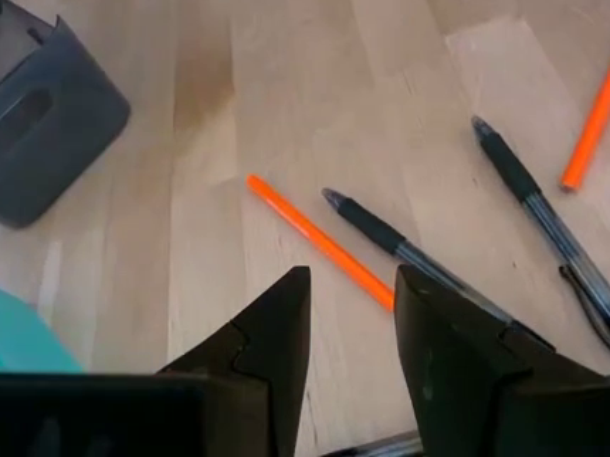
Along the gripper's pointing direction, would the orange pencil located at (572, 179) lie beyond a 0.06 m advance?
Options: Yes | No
Yes
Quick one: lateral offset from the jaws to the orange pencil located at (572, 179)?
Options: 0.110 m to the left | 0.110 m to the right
0.110 m to the right
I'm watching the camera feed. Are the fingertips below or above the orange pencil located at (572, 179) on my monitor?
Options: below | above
below
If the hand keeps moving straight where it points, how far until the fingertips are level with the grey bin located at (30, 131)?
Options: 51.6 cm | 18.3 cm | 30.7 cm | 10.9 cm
18.3 cm
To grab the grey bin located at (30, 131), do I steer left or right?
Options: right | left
left
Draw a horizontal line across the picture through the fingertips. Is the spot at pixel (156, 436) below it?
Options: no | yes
yes
